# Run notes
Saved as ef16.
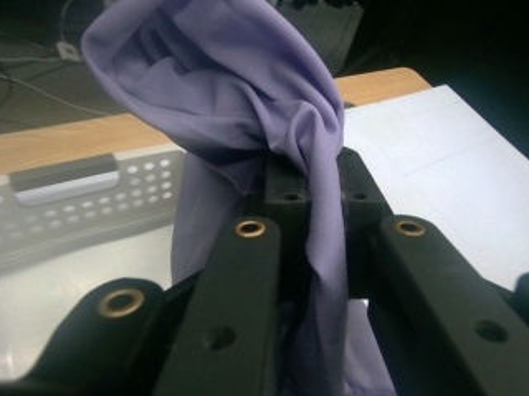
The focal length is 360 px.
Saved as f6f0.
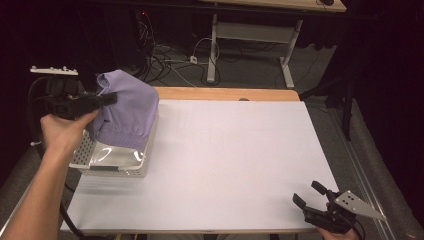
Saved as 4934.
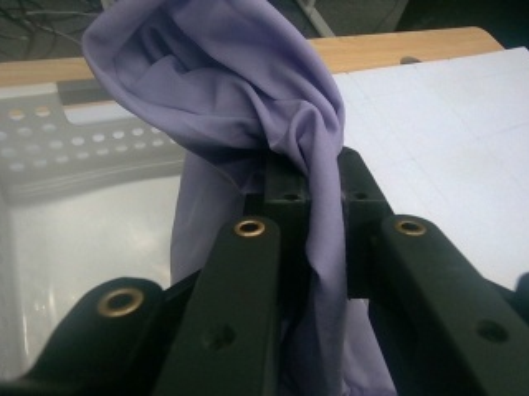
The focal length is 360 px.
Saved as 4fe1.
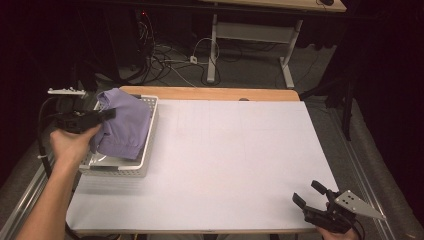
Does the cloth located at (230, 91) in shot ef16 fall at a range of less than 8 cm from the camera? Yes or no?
no
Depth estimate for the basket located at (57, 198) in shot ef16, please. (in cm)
32.4 cm
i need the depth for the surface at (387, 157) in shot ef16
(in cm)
53.4 cm
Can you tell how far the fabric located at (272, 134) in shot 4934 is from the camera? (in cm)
10.4 cm
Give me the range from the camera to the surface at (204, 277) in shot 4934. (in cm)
6.6 cm
